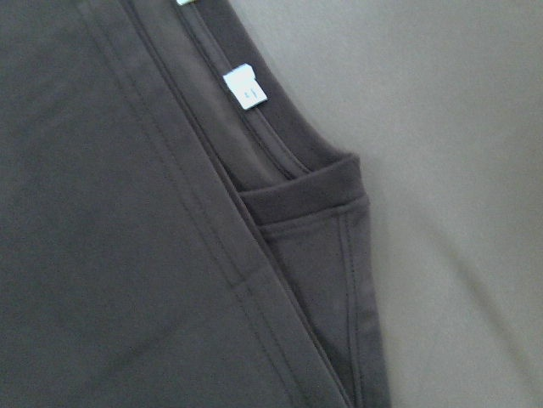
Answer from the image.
**Question:** More than 400 millimetres between the camera and the spot at (261, 186)? Reply YES or NO.
**Answer:** NO

**Question:** The spot at (435, 392) is how far from the spot at (129, 151)?
**Answer:** 172 millimetres

**Question:** Find out if the spot at (495, 64) is farther than 80 millimetres from the camera
Reply YES or NO.
**Answer:** YES

